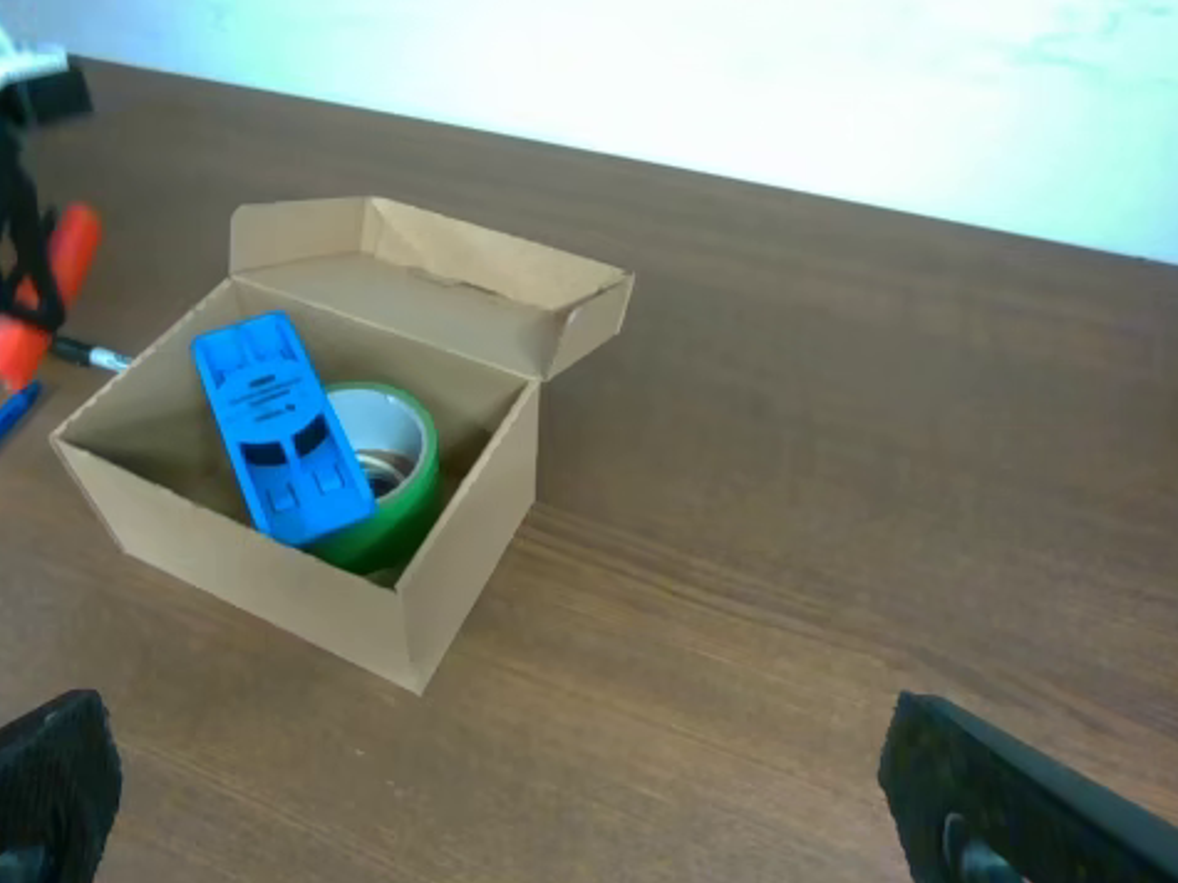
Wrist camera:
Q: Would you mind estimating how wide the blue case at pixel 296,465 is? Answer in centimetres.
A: 5.0 centimetres
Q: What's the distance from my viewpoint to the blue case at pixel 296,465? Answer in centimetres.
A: 37.5 centimetres
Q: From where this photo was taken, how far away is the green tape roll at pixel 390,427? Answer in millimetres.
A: 430 millimetres
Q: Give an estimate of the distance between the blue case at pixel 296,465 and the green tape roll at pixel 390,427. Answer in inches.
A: 2.7 inches
